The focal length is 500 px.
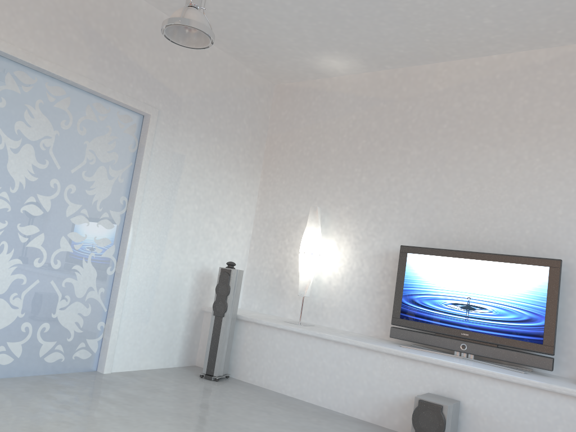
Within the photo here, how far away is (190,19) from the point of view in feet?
11.2

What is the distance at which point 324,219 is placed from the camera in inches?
220

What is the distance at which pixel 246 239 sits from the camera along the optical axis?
609cm

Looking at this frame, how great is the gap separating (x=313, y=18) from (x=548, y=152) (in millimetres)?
2425

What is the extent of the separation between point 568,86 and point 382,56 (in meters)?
1.76

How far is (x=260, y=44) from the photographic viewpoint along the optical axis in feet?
17.4

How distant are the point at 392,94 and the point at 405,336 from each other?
254 cm

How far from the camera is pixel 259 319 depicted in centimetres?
508

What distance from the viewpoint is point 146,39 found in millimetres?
4785

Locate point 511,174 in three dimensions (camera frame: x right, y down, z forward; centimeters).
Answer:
(202, -38, 452)

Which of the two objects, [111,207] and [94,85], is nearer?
[94,85]

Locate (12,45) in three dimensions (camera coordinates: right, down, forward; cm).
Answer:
(-209, -129, 379)

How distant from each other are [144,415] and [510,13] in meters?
4.22

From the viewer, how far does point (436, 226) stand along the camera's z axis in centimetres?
483

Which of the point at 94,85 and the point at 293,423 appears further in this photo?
the point at 94,85

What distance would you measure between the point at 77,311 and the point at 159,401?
1.17 m

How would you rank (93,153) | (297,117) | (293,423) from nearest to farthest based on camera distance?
1. (293,423)
2. (93,153)
3. (297,117)

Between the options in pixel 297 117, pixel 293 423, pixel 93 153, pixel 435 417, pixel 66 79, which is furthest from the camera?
pixel 297 117

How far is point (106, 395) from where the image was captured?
3920 mm

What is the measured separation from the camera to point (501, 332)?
410cm

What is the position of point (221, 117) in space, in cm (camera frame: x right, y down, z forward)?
(-75, -112, 565)

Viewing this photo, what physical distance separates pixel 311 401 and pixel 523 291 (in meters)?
2.10
